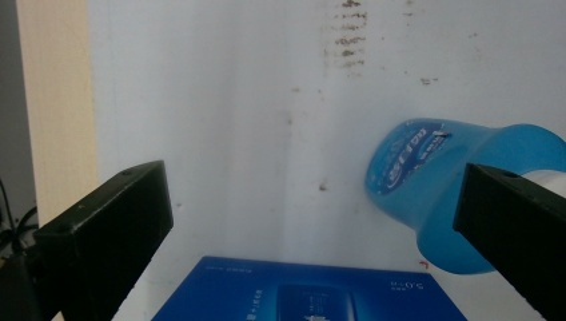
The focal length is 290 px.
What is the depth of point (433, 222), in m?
0.15
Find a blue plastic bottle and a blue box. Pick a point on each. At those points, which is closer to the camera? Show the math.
Blue plastic bottle: at (425, 150), depth ≈ 19.0 cm
Blue box: at (234, 289), depth ≈ 25.7 cm
Compare the depths: 19.0 < 25.7
Closer to the camera: blue plastic bottle
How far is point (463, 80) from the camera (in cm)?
27.4
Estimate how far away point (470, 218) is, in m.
0.09
